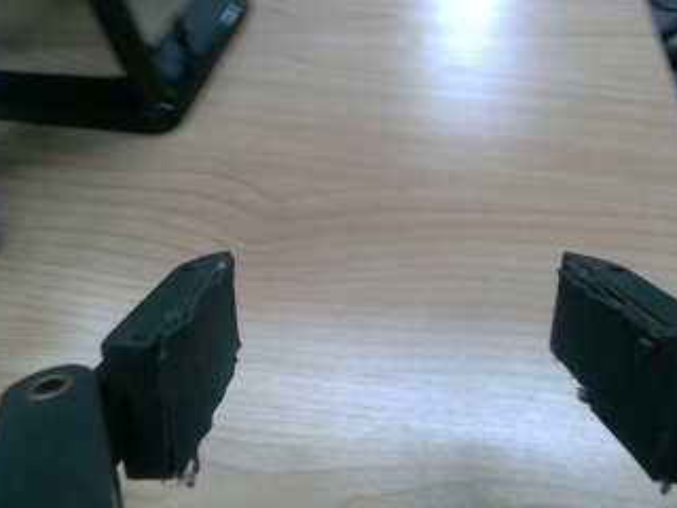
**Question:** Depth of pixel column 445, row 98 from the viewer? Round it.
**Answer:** From the viewpoint of this photo, pixel column 445, row 98 is 0.24 m away.

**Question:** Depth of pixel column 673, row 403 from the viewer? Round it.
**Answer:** From the viewpoint of this photo, pixel column 673, row 403 is 0.07 m away.

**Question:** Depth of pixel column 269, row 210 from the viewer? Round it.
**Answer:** From the viewpoint of this photo, pixel column 269, row 210 is 0.21 m away.

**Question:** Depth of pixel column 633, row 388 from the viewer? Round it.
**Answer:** From the viewpoint of this photo, pixel column 633, row 388 is 0.07 m away.

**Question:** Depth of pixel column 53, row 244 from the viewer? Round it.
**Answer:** From the viewpoint of this photo, pixel column 53, row 244 is 0.21 m away.

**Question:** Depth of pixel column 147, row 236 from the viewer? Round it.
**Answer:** From the viewpoint of this photo, pixel column 147, row 236 is 0.21 m away.

